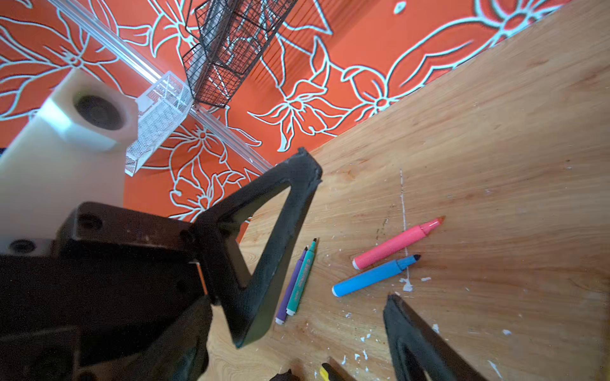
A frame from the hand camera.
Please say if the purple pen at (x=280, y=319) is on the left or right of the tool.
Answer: left
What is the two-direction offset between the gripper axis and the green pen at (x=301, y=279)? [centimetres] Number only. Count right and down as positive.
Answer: (+1.0, +20.7)
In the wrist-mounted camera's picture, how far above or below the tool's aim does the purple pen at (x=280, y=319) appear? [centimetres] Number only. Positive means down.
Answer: +24.9
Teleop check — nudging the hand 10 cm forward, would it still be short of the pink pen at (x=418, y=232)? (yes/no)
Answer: yes
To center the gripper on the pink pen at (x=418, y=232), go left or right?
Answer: right
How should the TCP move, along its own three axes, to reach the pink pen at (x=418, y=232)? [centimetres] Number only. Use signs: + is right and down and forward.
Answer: (+14.4, +7.2, +13.6)
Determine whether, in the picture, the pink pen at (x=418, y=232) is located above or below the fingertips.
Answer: above
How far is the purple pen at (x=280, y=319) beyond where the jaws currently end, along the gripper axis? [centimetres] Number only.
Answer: 15.4
